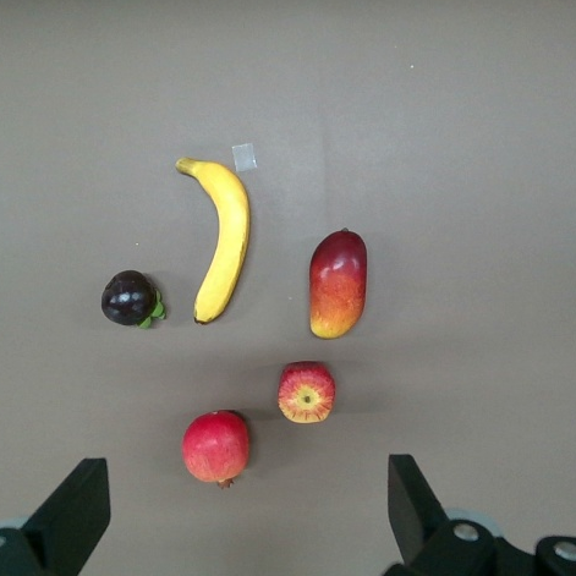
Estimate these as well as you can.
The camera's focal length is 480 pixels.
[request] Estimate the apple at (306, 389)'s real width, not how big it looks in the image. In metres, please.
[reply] 0.061
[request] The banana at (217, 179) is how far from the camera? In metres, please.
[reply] 0.525
